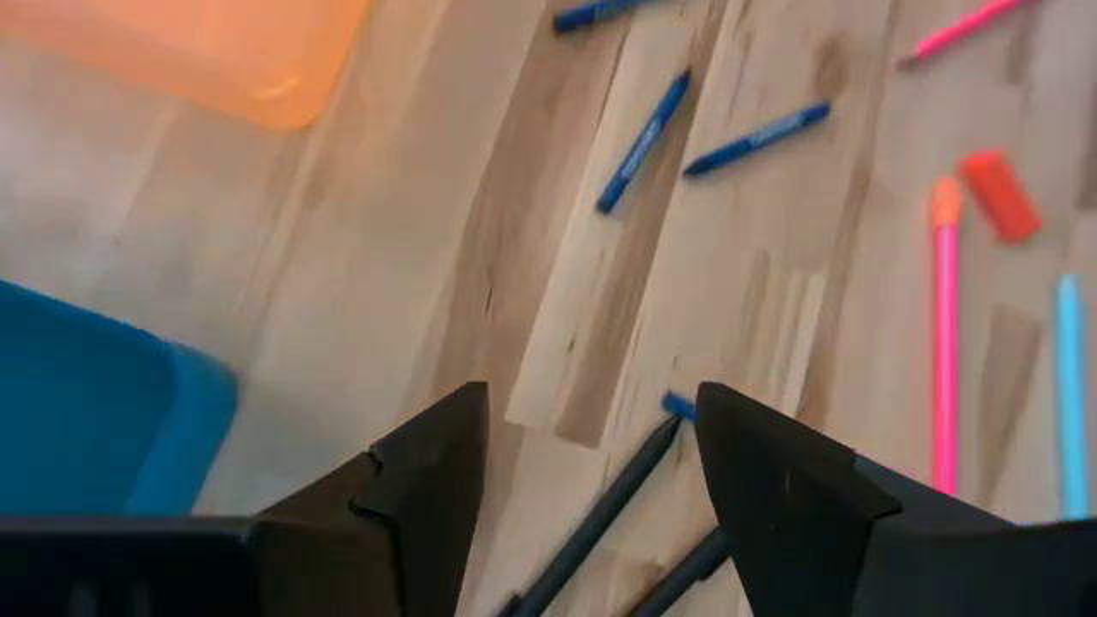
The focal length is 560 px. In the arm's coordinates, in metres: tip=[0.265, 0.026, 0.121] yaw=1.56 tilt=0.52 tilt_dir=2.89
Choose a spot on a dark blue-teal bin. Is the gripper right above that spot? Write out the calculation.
Dark blue-teal bin: pixel (115, 396)
Spot straight below the gripper: (534, 405)
Gap right in the image ≈ -0.170 m
Gap up in the image ≈ 0.002 m
Image right, in the arm's axes = (cos(yaw), sin(yaw)) = (cos(1.56), sin(1.56)) = (0.011, 1.000)
Image up, in the arm's axes = (-sin(yaw), cos(yaw)) = (-1.000, 0.011)
Move = gap right × image right + gap up × image up = -0.170 × (0.011, 1.000) + 0.002 × (-1.000, 0.011) = (-0.004, -0.170) m
New position = tip + move = (0.265, 0.026) + (-0.004, -0.170) = (0.261, -0.144) m
Length of the move = √((-0.004)² + (-0.170)²) = 0.170 m
Lined up (within 0.02 m)? 0.170 ≥ 0.02, so no
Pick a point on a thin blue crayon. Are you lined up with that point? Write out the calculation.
Thin blue crayon: pixel (1068, 297)
Spot straight below the gripper: (534, 405)
Gap right in the image ≈ 0.289 m
Gap up in the image ≈ 0.056 m
Image right, in the arm's axes = (cos(yaw), sin(yaw)) = (cos(1.56), sin(1.56)) = (0.011, 1.000)
Image up, in the arm's axes = (-sin(yaw), cos(yaw)) = (-1.000, 0.011)
Move = gap right × image right + gap up × image up = 0.289 × (0.011, 1.000) + 0.056 × (-1.000, 0.011) = (-0.053, 0.290) m
New position = tip + move = (0.265, 0.026) + (-0.053, 0.290) = (0.212, 0.316) m
Length of the move = √((-0.053)² + 0.290²) = 0.295 m
Lined up (within 0.02 m)? 0.295 ≥ 0.02, so no
